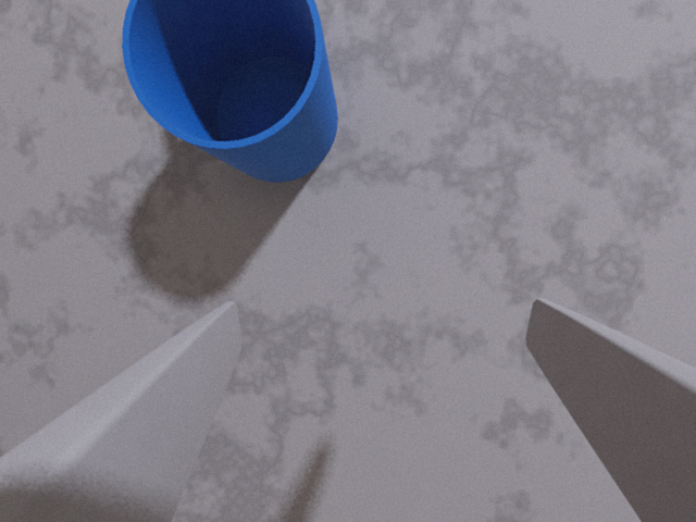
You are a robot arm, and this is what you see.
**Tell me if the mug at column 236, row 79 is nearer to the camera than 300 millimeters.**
Yes.

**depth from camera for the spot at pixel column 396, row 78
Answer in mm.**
224

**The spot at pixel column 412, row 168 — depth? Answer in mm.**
228

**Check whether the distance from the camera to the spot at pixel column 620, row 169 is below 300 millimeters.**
Yes.

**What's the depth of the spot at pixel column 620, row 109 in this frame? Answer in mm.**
220

